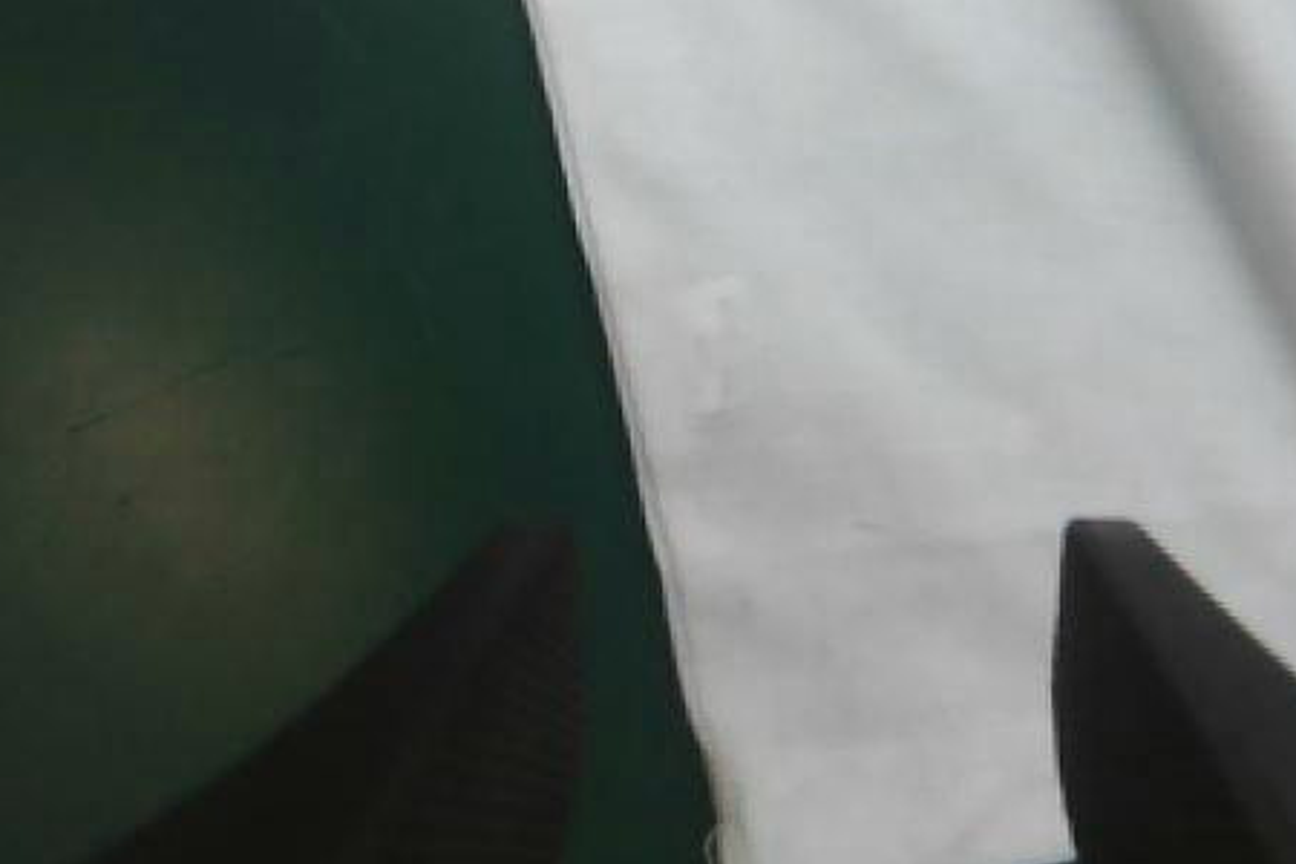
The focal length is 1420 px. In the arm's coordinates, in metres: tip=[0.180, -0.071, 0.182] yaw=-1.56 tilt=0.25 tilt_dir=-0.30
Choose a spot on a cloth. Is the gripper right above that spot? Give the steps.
Cloth: pixel (1150, 73)
Going straight down, the gripper lands at: (770, 362)
Gap right in the picture ≈ 0.063 m
Gap up in the picture ≈ 0.043 m
Picture right, in the arm's axes = (cos(yaw), sin(yaw)) = (cos(-1.56), sin(-1.56)) = (0.011, -1.000)
Picture up, in the arm's axes = (-sin(yaw), cos(yaw)) = (1.000, 0.011)
Move = gap right · picture right + gap up · picture up = 0.063 · (0.011, -1.000) + 0.043 · (1.000, 0.011) = (0.044, -0.063) m
Target = tip + move = (0.180, -0.071) + (0.044, -0.063) = (0.224, -0.134) m
Distance to move = √(0.044² + (-0.063)²) = 0.077 m
Lined up (within 0.02 m)? 0.077 ≥ 0.02, so no
